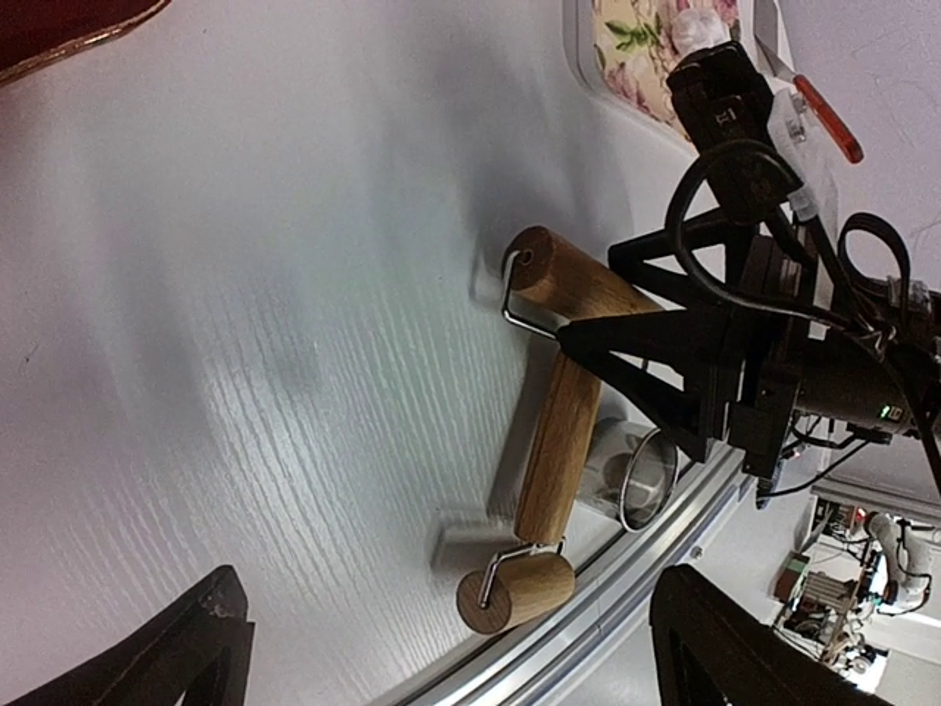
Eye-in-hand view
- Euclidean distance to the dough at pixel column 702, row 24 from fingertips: 34 centimeters
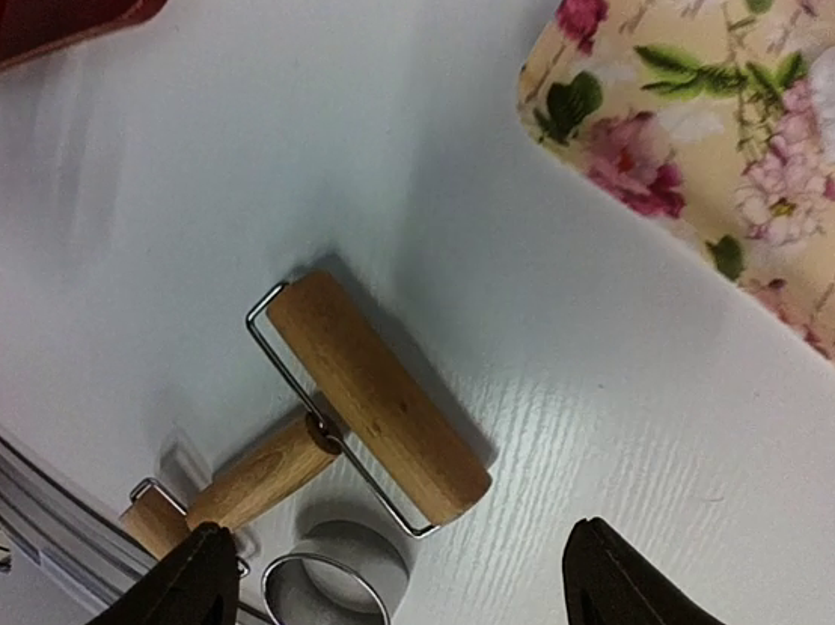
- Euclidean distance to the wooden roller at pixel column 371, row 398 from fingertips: 9 centimeters
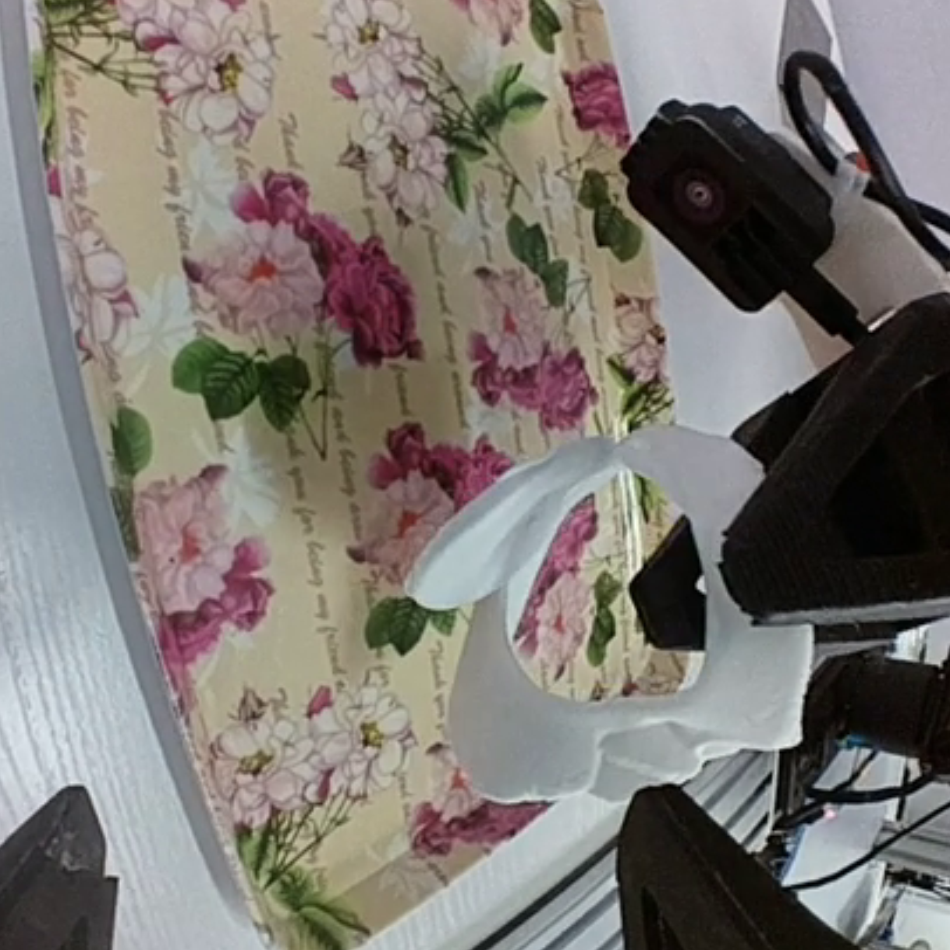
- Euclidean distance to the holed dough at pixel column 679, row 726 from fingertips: 8 centimeters
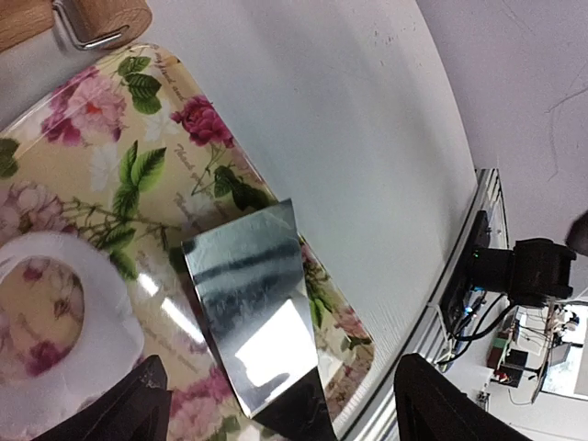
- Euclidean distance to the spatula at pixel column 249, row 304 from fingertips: 8 centimeters
